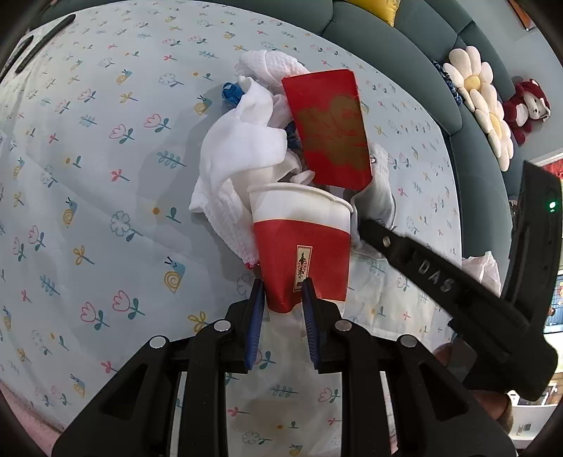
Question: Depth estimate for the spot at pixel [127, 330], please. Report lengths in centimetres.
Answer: ~10.5cm.

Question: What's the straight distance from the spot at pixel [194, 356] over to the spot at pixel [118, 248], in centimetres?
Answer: ~10.0cm.

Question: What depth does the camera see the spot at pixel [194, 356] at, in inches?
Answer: ~2.3in.

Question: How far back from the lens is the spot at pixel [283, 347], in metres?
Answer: ~0.143m.

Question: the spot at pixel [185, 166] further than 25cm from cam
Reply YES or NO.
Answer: NO.

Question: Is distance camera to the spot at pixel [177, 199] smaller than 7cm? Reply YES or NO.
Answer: NO.

